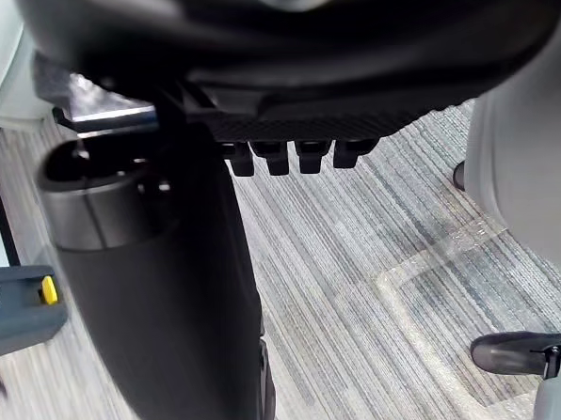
what depth is the point at (53, 114) at
Answer in centimeters. Round it.

129 centimeters.

Between the point at (53, 114) and the point at (95, 375), what's the distance? Answer in centimeters. Round it.

114 centimeters.

Can you tell me which is farther away, the point at (347, 317) or the point at (461, 207)?

The point at (347, 317).

Work out how far the point at (393, 257) is from the camera's viewpoint. Answer in centimeters. Round it.

58 centimeters.

how about the point at (29, 319), is it farther than 200 centimeters from the camera
Reply YES or NO.

NO.

Distance of the point at (95, 375) from the lens? Answer in centimeters. Round it.

103 centimeters.

